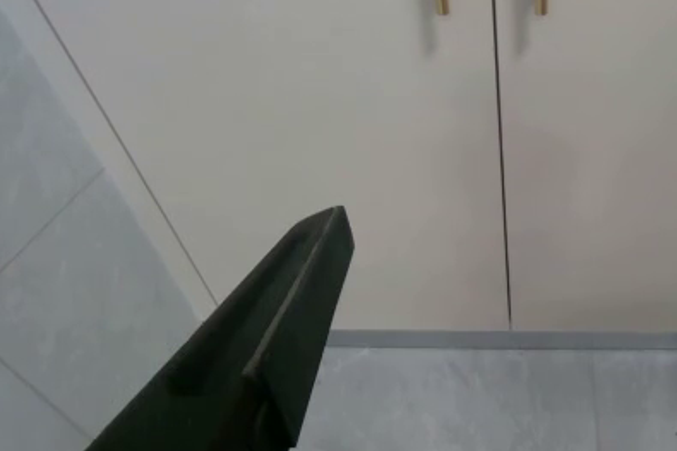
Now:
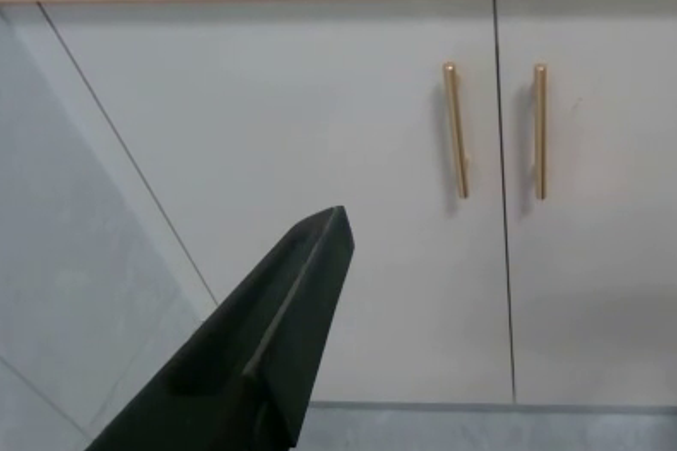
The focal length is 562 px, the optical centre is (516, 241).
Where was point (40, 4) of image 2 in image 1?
out of view
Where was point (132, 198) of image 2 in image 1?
[28, 30]
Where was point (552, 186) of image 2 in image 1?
[554, 1]
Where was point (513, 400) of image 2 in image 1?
[508, 326]
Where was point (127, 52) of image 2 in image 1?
out of view
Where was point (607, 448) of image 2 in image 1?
[618, 386]
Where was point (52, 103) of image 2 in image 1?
out of view
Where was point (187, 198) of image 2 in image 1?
[98, 30]
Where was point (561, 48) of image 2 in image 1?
out of view
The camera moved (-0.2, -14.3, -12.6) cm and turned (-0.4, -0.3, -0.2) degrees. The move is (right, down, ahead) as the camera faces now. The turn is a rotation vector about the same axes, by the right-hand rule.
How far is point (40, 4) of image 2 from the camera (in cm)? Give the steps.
In image 1: out of view, so can't triangulate
Depth ≈ 48.4 cm
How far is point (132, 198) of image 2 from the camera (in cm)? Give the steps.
In image 1: (28, 30)
Lens distortion: small
With the camera's turn undone = (28, 30) rotated by (0.4, 0.3, 0.2) degrees = (33, 25)
Parallax in y = 25 − 198 = -173 px
Pixels from centre = 25 − 241 = -216 px
Depth = (focal length × move down − pixels from centre × move ahead) / parallax = (562 × (-14.3) − (-216) × (-12.6)) / (-173) = (-8036.6 − 2721.6) / (-173) = -10758.2 / (-173) = 62.2 cm
